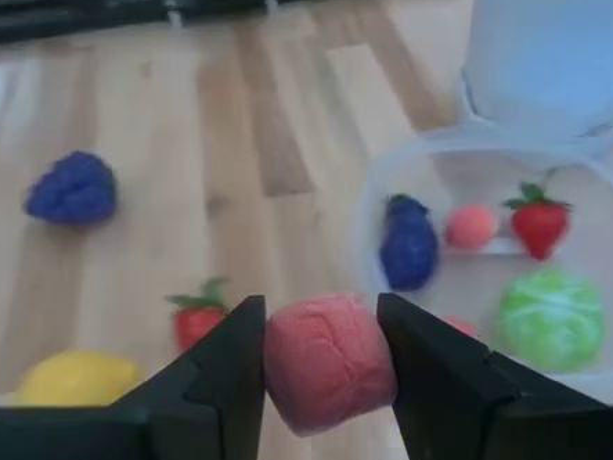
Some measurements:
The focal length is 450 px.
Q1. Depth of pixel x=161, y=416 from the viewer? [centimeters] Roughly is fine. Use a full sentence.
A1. Looking through the camera, pixel x=161, y=416 is about 4 cm away.

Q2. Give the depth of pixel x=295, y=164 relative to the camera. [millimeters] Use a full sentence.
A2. Pixel x=295, y=164 has a depth from the camera of 356 mm.

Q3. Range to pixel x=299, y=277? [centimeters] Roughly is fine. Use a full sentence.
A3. From the viewpoint of this photo, pixel x=299, y=277 is 29 cm away.

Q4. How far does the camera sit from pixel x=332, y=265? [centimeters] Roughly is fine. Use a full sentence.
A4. Pixel x=332, y=265 lies at roughly 30 cm from the camera.

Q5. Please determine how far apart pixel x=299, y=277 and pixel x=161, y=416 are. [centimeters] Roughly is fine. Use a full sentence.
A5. The vector from pixel x=299, y=277 to pixel x=161, y=416 has a length of 25 cm.

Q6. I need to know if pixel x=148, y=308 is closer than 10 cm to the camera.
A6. No.

